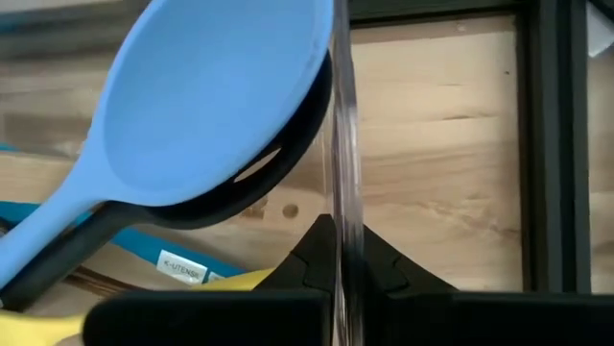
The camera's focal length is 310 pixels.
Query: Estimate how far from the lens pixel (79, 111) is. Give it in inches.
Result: Roughly 7.4in.
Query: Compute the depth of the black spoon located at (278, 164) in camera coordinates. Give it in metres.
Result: Roughly 0.091m.
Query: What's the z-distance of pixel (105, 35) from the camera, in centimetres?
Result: Roughly 17.5cm.
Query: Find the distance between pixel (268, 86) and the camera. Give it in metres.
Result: Roughly 0.079m.
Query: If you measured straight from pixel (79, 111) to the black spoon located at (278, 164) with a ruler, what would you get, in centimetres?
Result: Roughly 16.7cm.
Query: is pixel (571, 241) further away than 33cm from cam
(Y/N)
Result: N.
